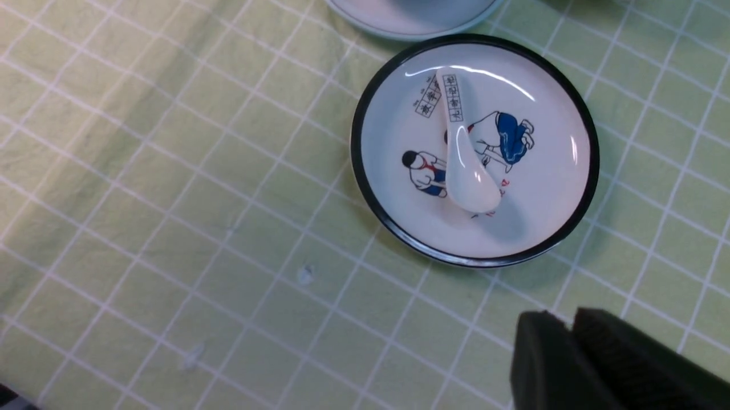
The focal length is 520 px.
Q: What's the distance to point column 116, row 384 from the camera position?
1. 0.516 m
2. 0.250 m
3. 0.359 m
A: 3
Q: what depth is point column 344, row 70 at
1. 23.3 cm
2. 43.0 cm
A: 2
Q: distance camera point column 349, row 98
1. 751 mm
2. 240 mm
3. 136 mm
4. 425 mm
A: 4
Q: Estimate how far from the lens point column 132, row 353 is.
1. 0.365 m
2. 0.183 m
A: 1
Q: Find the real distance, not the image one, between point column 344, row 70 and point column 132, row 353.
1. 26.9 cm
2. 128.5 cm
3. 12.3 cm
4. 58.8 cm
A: 1
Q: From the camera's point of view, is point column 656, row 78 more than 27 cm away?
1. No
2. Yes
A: 2
